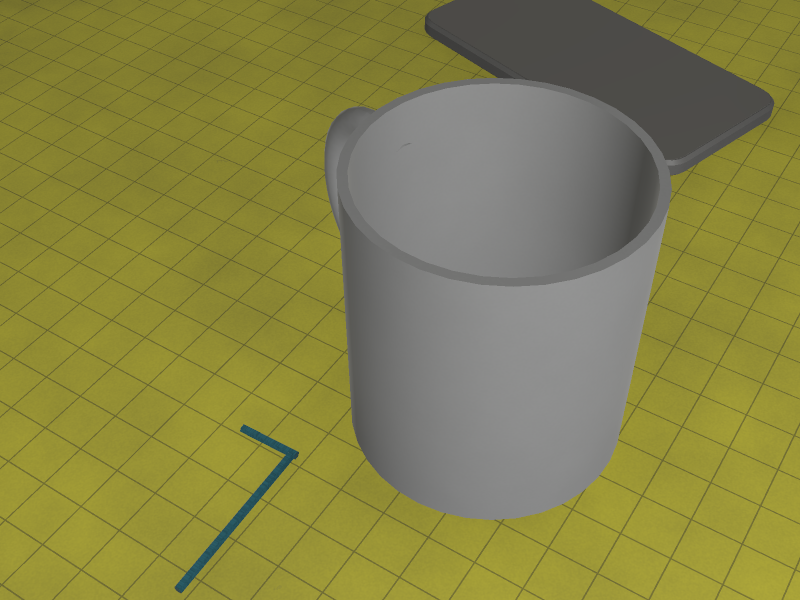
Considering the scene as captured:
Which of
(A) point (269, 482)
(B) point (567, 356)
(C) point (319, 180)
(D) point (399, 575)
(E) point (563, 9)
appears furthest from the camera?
(E) point (563, 9)

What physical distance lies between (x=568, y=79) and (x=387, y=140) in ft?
0.624

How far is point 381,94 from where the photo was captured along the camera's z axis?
48.5cm

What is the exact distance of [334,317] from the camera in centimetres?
38.6

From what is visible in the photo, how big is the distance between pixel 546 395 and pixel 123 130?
0.262 metres

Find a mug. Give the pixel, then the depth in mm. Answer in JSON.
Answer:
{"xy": [485, 350], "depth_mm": 271}

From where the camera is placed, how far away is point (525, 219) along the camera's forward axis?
1.148 ft

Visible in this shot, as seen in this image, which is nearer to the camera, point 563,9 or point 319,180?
point 319,180

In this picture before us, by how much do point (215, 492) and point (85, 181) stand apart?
171mm

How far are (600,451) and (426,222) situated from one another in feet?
0.299

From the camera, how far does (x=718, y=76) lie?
479 millimetres

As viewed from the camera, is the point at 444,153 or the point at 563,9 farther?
the point at 563,9

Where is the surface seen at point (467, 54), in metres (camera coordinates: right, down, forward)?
(0.032, -0.115, 0.501)

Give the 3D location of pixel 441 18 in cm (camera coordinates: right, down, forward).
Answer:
(2.0, -13.6, 51.6)

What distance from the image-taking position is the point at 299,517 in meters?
0.325

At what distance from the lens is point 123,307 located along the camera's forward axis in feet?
1.280

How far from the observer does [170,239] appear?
41.6 cm

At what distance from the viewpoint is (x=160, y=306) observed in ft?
1.280
